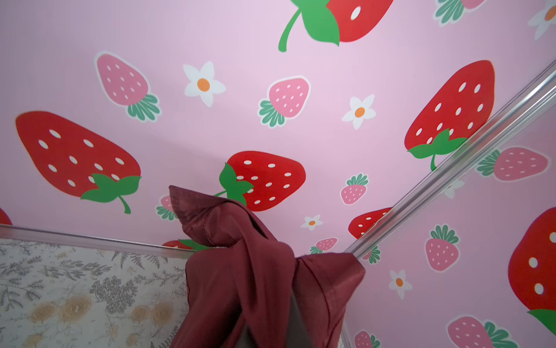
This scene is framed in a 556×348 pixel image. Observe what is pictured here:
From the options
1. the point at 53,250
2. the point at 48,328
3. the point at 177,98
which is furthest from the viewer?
the point at 53,250

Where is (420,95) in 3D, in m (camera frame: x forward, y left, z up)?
(0.355, -0.267, 0.126)

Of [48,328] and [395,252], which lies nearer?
[48,328]

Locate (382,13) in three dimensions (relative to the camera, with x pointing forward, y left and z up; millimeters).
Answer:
(274, -152, 206)

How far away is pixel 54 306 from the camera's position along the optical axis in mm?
352

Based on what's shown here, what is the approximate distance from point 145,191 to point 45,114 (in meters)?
0.187

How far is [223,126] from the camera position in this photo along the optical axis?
34.8cm

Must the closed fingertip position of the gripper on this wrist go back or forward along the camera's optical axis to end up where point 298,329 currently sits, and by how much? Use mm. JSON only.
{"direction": "back", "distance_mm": 35}

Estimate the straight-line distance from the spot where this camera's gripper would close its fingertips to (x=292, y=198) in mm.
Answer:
391

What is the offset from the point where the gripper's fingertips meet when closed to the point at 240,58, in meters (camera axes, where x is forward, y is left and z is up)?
(0.193, 0.050, 0.204)

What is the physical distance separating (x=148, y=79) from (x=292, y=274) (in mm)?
331

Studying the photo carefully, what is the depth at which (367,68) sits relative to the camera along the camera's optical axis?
0.316 m

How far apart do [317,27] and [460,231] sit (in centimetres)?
48.8

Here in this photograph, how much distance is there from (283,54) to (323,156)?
20.4 centimetres

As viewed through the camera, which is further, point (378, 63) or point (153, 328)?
point (153, 328)

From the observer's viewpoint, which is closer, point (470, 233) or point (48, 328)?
point (48, 328)

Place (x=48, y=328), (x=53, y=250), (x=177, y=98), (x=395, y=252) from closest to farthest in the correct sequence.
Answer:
(x=177, y=98), (x=48, y=328), (x=53, y=250), (x=395, y=252)

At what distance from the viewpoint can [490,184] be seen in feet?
1.306

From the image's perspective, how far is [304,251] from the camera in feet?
2.076

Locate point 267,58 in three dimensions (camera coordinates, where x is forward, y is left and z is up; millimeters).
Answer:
(292, 11, 156)

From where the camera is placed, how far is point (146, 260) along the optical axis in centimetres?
46.9

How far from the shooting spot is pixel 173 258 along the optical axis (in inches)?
19.61

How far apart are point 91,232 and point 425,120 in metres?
0.767

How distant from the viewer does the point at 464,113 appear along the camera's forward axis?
0.388 m

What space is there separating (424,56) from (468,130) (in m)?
0.221

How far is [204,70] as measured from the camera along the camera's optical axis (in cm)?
29.2

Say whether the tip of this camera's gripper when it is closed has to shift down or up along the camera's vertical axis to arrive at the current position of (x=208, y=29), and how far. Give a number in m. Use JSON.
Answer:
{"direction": "up", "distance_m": 0.227}
